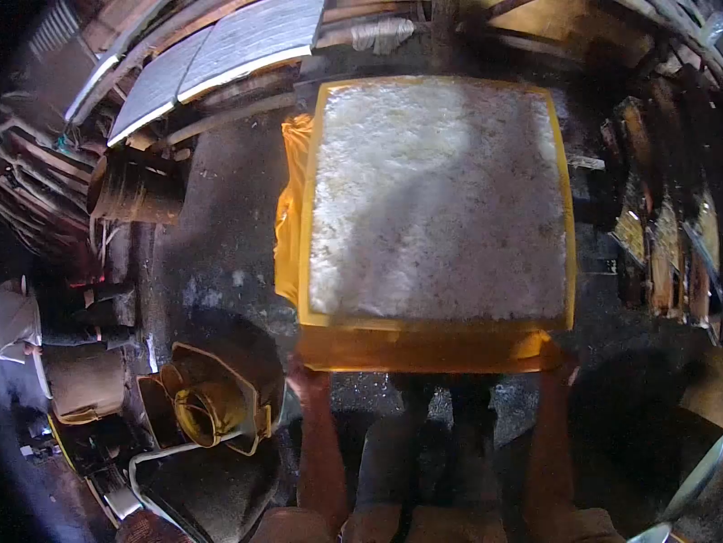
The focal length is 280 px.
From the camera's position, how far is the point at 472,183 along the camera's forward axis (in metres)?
0.490

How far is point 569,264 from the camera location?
442mm

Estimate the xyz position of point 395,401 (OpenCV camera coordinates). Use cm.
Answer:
(13.4, 54.9, 108.4)

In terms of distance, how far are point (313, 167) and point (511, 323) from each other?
0.512m

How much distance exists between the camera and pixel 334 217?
0.548 meters

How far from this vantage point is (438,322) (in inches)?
19.69

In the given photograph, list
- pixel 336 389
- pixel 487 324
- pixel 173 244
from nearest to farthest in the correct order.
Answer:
pixel 487 324
pixel 336 389
pixel 173 244

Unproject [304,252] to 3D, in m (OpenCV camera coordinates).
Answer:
(-0.116, -0.039, 0.561)

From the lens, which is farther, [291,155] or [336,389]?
[336,389]

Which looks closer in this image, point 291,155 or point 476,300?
point 476,300

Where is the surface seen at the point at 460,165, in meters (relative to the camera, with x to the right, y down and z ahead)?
(0.191, -0.210, 0.495)

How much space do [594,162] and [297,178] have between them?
3.010 ft

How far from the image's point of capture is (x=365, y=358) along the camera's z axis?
586mm

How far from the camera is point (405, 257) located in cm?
51.3

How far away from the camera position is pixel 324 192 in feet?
1.819

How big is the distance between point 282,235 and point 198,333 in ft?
3.471

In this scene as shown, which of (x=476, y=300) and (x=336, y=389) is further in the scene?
(x=336, y=389)

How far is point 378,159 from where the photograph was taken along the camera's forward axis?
528 millimetres

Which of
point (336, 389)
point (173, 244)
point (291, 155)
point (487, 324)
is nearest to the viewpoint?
point (487, 324)

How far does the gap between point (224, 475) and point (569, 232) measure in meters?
1.459

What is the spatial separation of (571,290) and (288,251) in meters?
0.653

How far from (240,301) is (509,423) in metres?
1.368

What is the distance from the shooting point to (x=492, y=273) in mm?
478
